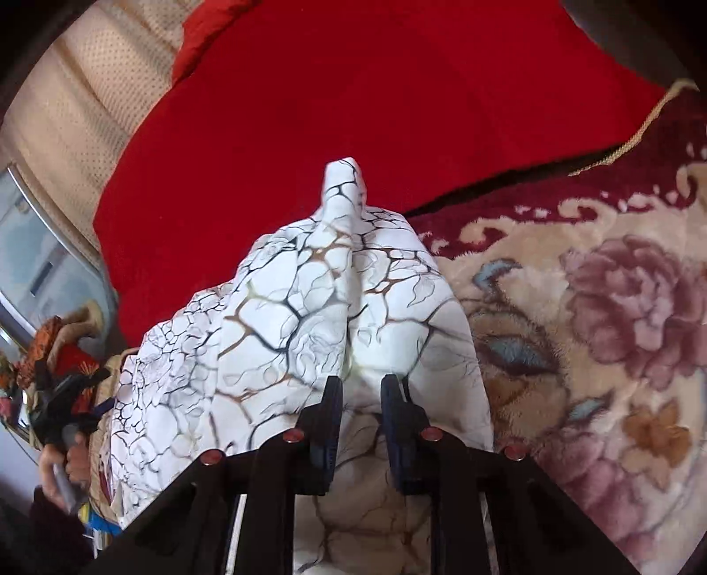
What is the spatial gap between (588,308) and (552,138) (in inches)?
9.70

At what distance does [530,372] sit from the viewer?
13.5 cm

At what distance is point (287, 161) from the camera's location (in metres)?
0.355

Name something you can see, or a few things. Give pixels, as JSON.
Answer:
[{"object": "beige dotted curtain", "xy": [66, 132]}]

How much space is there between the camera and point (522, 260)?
18.7 cm

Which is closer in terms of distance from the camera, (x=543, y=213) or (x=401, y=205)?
(x=543, y=213)

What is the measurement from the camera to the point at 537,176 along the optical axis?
244 mm

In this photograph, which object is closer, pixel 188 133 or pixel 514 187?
pixel 514 187

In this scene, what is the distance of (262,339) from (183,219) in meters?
0.475

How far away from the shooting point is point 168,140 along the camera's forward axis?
40.5cm

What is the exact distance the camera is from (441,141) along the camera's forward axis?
27.1cm

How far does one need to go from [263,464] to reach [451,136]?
351 mm

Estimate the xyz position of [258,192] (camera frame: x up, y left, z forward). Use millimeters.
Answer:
(190, 161, 384)

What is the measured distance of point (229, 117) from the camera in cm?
35.7

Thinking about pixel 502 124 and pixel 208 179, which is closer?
pixel 502 124

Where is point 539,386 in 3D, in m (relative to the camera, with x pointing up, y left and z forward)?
(-0.043, -0.104, 0.127)

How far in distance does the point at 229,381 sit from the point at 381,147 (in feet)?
1.028

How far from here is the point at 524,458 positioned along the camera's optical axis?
63 millimetres
